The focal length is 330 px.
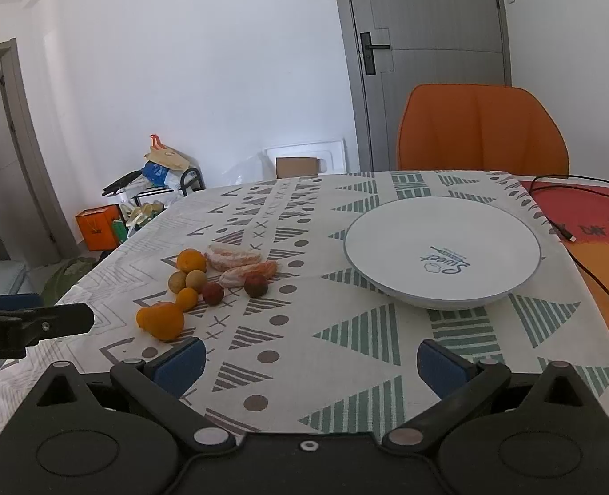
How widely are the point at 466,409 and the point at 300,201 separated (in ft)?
1.609

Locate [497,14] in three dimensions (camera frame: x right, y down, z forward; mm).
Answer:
(983, -1225, 1176)

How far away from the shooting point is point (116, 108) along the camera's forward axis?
187.5 centimetres

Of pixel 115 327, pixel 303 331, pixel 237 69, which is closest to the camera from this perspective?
pixel 303 331

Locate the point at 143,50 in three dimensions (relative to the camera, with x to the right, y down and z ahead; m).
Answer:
(-1.019, -1.255, 1.644)

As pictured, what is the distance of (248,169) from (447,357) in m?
1.761

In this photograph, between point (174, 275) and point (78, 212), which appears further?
point (78, 212)

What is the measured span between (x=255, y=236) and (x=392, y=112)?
144.0 centimetres

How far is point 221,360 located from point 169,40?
203.4 cm

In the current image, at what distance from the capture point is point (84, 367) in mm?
275

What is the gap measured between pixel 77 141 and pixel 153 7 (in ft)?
3.938

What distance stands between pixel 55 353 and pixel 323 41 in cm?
172.8

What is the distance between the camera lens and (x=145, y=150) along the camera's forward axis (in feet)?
6.579

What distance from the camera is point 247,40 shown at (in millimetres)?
1545

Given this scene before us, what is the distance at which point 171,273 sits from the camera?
41.2 centimetres

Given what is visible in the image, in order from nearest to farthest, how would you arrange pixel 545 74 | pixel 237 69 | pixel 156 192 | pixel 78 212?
1. pixel 545 74
2. pixel 237 69
3. pixel 156 192
4. pixel 78 212

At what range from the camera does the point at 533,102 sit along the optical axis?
2.171 feet

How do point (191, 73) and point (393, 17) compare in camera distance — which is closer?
point (393, 17)

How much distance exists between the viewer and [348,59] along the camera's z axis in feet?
4.935

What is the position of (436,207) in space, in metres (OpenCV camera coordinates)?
(0.163, -0.051, 0.388)

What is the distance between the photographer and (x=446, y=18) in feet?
4.170

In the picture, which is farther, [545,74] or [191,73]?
[191,73]

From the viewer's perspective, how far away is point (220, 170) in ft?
6.498
